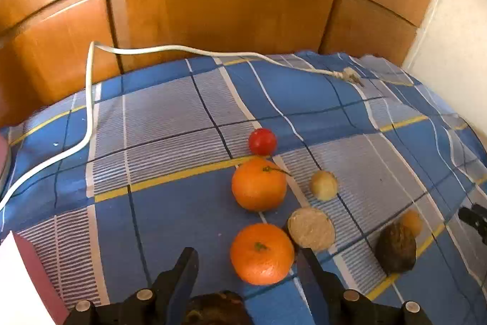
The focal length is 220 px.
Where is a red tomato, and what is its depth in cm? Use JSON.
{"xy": [262, 140], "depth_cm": 18.4}
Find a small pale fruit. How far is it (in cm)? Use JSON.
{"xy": [324, 185], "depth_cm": 16.6}
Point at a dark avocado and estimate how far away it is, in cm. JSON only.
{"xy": [395, 248], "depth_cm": 13.9}
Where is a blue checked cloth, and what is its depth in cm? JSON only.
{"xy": [163, 230], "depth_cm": 14.8}
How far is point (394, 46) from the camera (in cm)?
40.8
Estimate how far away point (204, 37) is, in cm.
27.2
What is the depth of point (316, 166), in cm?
20.0
